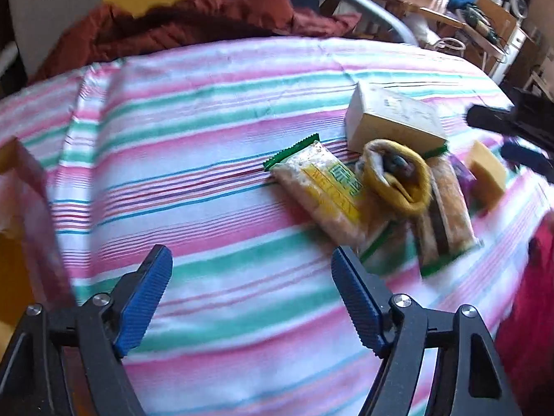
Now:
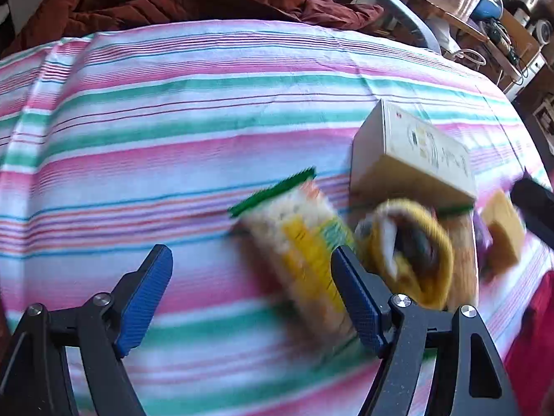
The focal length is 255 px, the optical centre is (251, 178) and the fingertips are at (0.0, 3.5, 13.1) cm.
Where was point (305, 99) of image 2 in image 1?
[304, 93]
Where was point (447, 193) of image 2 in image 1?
[420, 138]
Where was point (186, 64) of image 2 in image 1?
[209, 76]
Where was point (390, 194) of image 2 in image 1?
[374, 138]
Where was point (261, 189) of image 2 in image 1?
[282, 150]
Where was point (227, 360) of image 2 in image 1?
[276, 277]
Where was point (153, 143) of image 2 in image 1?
[196, 132]
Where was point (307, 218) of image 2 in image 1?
[318, 163]
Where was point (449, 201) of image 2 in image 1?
[425, 145]
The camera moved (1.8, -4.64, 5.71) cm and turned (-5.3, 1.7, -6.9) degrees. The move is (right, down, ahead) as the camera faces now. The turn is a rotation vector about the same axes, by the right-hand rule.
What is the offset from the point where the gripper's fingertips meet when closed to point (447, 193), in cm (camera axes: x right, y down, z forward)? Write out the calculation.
Same point in image 1: (420, 138)
Lens distortion: too large to triangulate
Depth: about 13.9 cm
Right of the camera: about 13.7 cm
Down from the camera: about 1.1 cm
From the fingertips = (right, down, depth) - fingertips = (13.7, 1.1, 13.9) - (0.0, 3.5, 13.1) = (13.7, -2.4, 0.8) cm
Between the fingers? no
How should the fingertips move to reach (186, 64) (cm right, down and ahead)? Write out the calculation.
Same point in image 1: (209, 76)
Lens distortion: too large to triangulate
Depth: about 21.2 cm
Right of the camera: about -6.0 cm
Down from the camera: about -10.5 cm
From the fingertips = (right, down, depth) - fingertips = (-6.0, -10.5, 21.2) - (0.0, 3.5, 13.1) = (-6.0, -14.0, 8.1) cm
Between the fingers? no
